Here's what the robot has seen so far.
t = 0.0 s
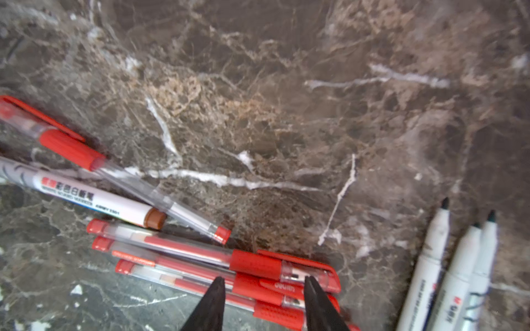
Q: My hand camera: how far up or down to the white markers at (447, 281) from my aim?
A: Down 2.1 cm
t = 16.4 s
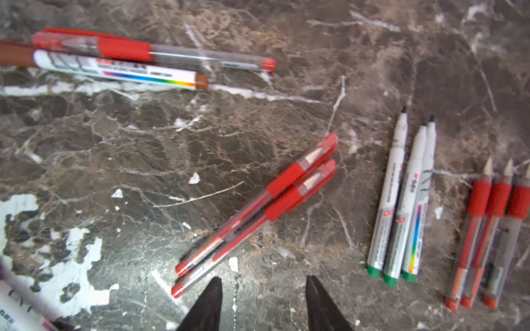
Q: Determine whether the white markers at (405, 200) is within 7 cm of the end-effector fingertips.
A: No
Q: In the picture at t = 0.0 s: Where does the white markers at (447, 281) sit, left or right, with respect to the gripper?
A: Right
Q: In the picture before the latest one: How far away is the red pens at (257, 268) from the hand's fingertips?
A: About 1.3 cm
